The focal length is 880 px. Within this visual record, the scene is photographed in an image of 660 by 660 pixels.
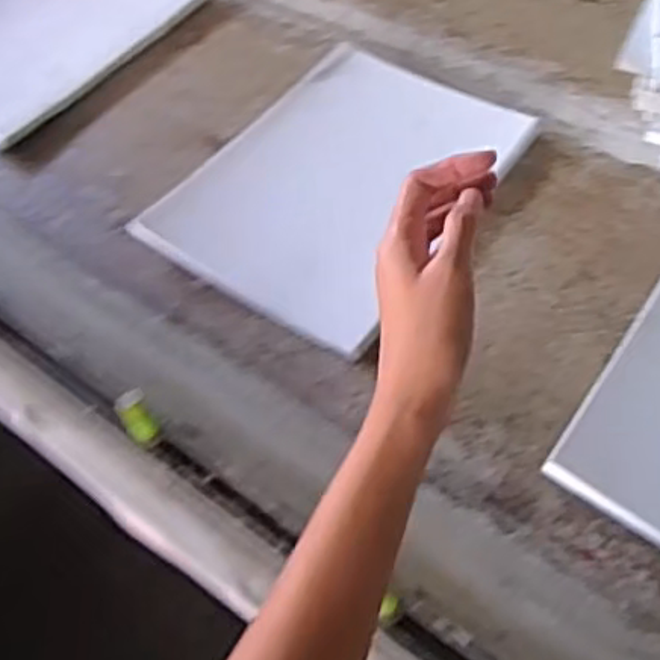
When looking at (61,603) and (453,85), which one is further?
(61,603)

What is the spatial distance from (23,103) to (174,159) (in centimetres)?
18.0

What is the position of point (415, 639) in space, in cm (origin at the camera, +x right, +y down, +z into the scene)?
(4.9, 16.5, 50.7)

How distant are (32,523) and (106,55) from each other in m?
0.863

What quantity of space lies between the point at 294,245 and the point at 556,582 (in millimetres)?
322

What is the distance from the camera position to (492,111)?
736mm

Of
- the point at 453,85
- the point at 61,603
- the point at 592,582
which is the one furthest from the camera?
the point at 61,603

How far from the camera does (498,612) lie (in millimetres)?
540

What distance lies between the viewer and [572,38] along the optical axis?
796 millimetres

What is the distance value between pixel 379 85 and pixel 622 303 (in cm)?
30.1

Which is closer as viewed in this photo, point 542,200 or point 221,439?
point 221,439

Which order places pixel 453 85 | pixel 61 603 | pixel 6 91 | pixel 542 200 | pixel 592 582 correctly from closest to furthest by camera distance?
pixel 592 582, pixel 542 200, pixel 453 85, pixel 6 91, pixel 61 603

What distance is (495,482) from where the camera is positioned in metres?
0.579

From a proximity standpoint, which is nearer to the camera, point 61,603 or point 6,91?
point 6,91

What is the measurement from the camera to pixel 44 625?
4.790ft

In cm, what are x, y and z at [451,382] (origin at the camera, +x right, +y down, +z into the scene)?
(5.5, 2.2, 39.3)

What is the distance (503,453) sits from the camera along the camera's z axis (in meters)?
0.587

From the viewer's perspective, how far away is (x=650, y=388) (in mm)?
571

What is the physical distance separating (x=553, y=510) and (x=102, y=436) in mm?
302

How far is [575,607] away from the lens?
529 millimetres

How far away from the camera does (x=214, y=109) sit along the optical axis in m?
0.810

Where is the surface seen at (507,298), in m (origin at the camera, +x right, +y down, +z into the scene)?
(0.134, -0.023, 0.651)

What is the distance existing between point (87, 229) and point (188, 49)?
0.232m
